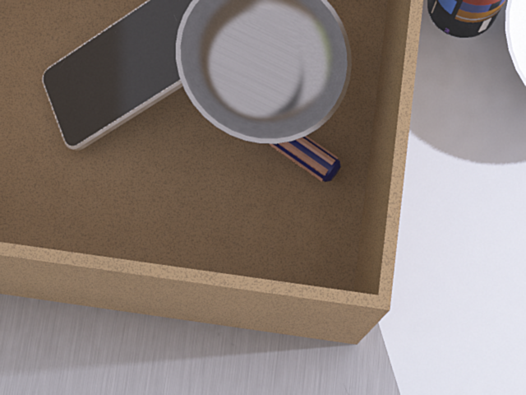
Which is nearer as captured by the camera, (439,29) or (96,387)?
(96,387)

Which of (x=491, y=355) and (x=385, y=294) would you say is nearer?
(x=385, y=294)

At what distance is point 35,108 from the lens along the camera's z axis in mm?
692

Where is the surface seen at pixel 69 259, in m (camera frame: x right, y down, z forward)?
(-0.101, 0.032, 0.493)

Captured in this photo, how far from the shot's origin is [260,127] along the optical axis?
61.5 cm

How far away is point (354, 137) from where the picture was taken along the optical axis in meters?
0.687

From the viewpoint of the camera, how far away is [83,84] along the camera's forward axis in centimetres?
67.3

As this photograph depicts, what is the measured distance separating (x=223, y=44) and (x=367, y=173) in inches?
5.55

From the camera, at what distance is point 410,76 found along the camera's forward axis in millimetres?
520

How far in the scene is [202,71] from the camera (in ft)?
2.022

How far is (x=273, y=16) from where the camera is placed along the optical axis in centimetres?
63.3

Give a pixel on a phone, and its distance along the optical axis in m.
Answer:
(116,72), 0.663 m

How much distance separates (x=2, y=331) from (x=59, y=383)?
0.178 feet

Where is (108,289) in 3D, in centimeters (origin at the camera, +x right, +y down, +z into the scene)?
(-9.2, 5.5, 56.1)

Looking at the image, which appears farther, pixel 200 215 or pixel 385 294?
pixel 200 215

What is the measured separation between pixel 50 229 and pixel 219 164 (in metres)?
0.128

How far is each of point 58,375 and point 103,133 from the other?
0.170 m

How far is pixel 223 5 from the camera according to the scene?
2.034 feet
